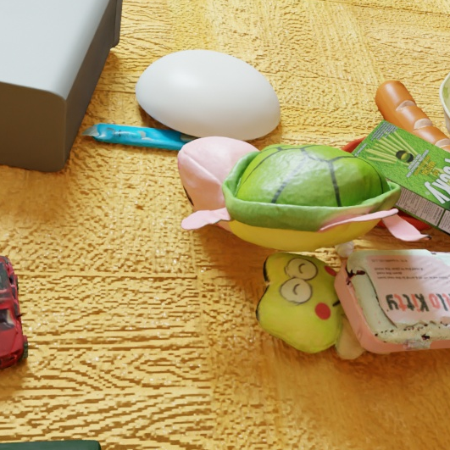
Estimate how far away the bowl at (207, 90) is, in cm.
78.3
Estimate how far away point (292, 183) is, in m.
0.566
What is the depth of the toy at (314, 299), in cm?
60.3
